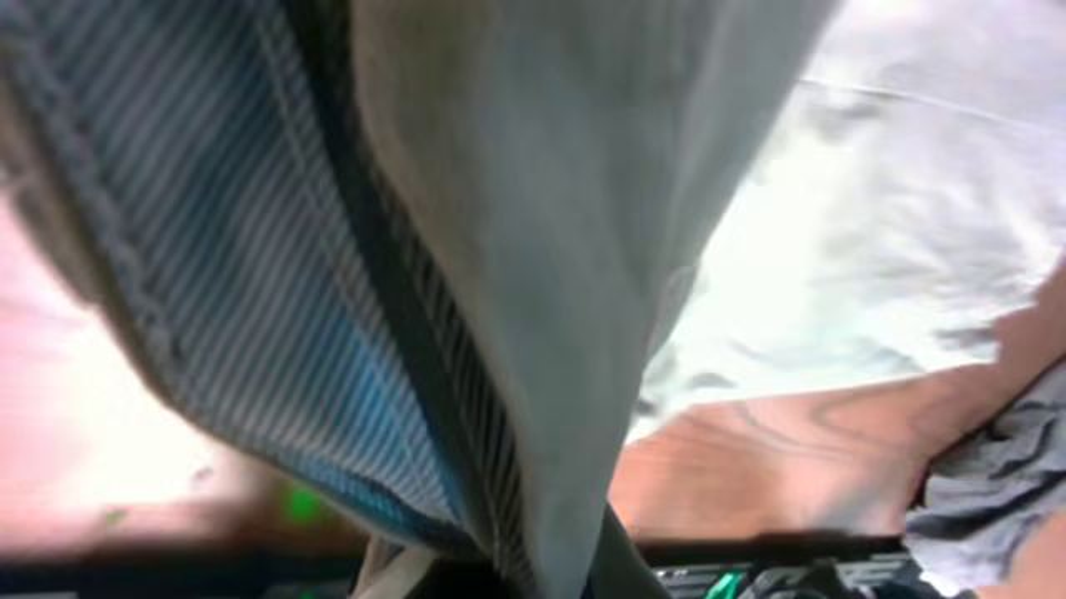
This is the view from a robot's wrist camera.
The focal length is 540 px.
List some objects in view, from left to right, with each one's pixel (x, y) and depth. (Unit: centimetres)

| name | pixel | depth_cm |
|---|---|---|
| white cloth | [906, 197] | 32.1 |
| gray cloth | [983, 498] | 55.6 |

